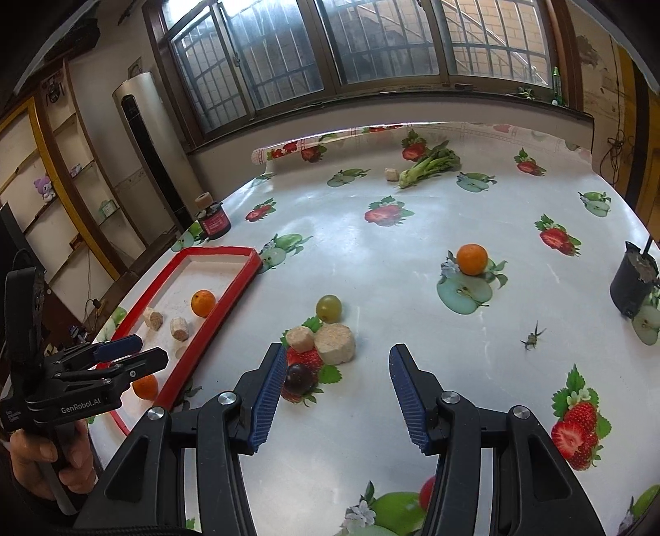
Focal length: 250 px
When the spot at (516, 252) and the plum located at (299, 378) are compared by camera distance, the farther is the spot at (516, 252).
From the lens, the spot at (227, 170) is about 69 in away.
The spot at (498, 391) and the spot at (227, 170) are 84 in apart.
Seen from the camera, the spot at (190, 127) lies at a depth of 62 in.
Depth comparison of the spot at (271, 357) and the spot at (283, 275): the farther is the spot at (283, 275).
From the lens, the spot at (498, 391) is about 6 in away.
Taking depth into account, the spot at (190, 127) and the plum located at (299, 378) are 91 in apart.
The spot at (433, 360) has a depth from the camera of 8 in.
